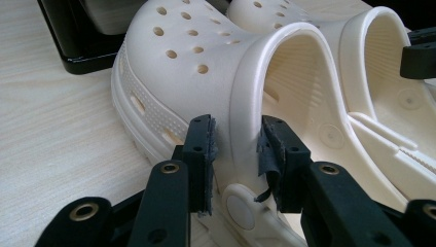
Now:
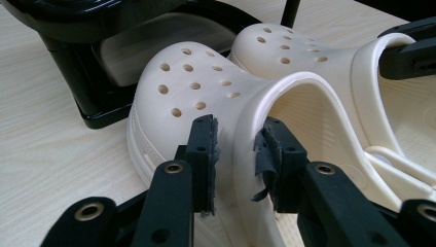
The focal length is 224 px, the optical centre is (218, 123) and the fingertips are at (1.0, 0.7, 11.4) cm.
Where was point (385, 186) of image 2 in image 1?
[359, 145]
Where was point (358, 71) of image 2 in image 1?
[347, 39]
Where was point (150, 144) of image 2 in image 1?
[140, 84]
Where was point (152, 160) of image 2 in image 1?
[140, 101]
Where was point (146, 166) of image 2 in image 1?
[132, 109]
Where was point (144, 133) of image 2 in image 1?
[134, 72]
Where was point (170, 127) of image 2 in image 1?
[164, 67]
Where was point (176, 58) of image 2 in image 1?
[173, 4]
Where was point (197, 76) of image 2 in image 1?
[195, 25]
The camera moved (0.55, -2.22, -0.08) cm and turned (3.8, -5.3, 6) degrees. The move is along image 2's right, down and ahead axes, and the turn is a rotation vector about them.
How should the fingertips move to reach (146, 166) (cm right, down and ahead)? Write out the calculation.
In image 1: (132, 109)
Lens distortion: small
Corrected for the turn = (132, 109) rotated by (-3.8, 5.3, -6) degrees = (155, 132)
Disparity in y = 132 - 166 = -34 px
Pixels from centre = 132 - 123 = 9 px
Depth = (focal length × move down - pixels from centre × move ahead) / disparity = (224 × (-2.22) - 9 × (-0.08)) / (-34) = (-497.28 - (-0.72)) / (-34) = -496.56 / (-34) = 14.6 cm
Right of the camera = (x - centre x) × depth / focal length = (146 - 218) × 14.6 / 224 = -4.7 cm
Down from the camera = (y - centre y) × depth / focal length = (166 - 123) × 14.6 / 224 = 2.8 cm
From the fingertips = (right, down, depth) - fingertips = (-4.7, 2.8, 14.6) - (1.0, 0.7, 11.4) = (-5.7, 2.1, 3.2) cm
Is that point where the fingertips would close? no
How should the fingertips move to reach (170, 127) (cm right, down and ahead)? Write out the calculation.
In image 1: (164, 67)
Lens distortion: small
Corrected for the turn = (164, 67) rotated by (-3.8, 5.3, -6) degrees = (181, 88)
Disparity in y = 88 - 127 = -39 px
Pixels from centre = 88 - 123 = -35 px
Depth = (focal length × move down - pixels from centre × move ahead) / disparity = (224 × (-2.22) - (-35) × (-0.08)) / (-39) = (-497.28 - 2.8) / (-39) = -500.08 / (-39) = 12.8 cm
Right of the camera = (x - centre x) × depth / focal length = (170 - 218) × 12.8 / 224 = -2.7 cm
Down from the camera = (y - centre y) × depth / focal length = (127 - 123) × 12.8 / 224 = 0.2 cm
From the fingertips = (right, down, depth) - fingertips = (-2.7, 0.2, 12.8) - (1.0, 0.7, 11.4) = (-3.7, -0.5, 1.4) cm
Is that point where the fingertips would close? no
